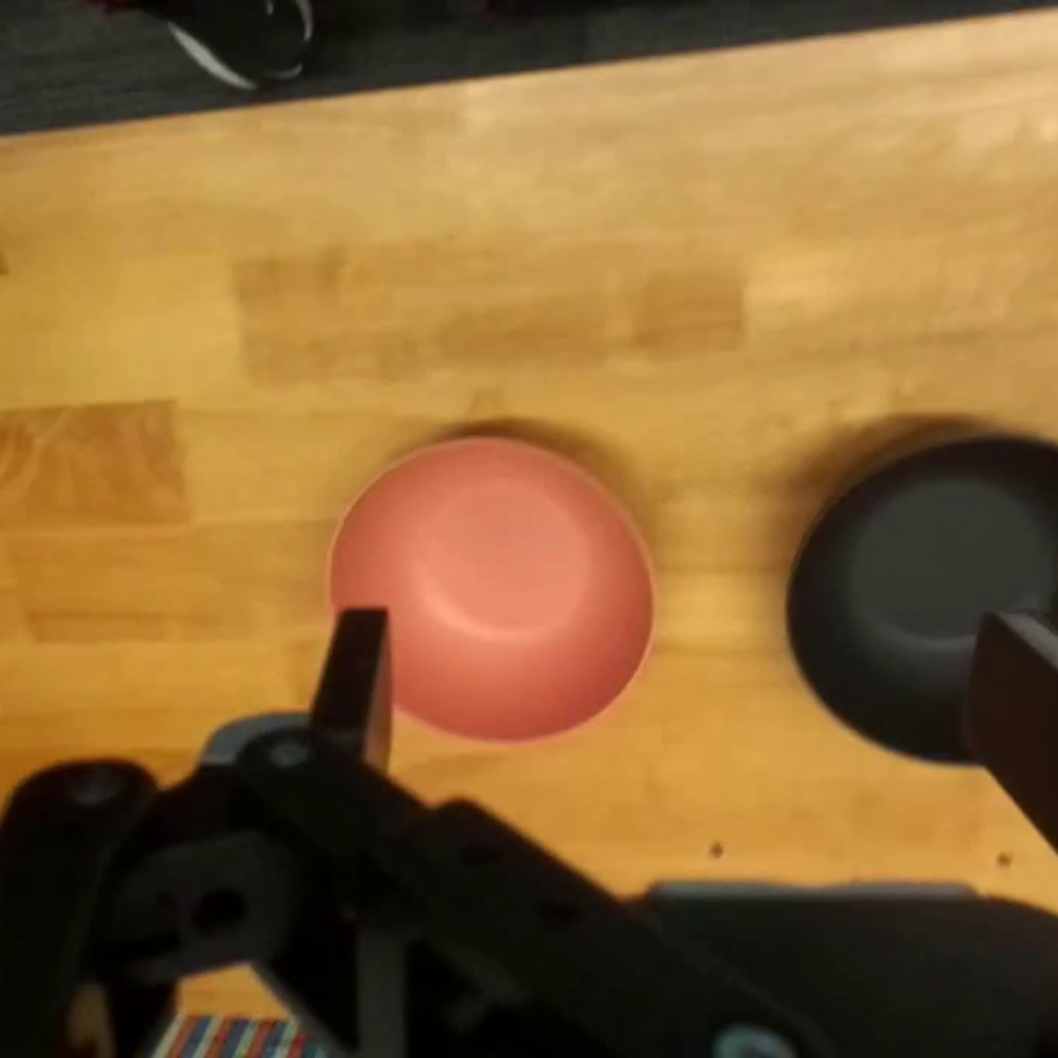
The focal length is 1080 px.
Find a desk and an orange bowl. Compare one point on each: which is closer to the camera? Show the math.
Desk: at (709, 373), depth ≈ 56.3 cm
Orange bowl: at (495, 573), depth ≈ 62.3 cm
Depths: 56.3 < 62.3
Closer to the camera: desk
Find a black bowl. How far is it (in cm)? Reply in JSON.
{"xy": [951, 559], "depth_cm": 56.5}
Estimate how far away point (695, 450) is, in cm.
57.9
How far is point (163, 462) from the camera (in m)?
0.643
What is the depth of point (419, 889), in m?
0.087
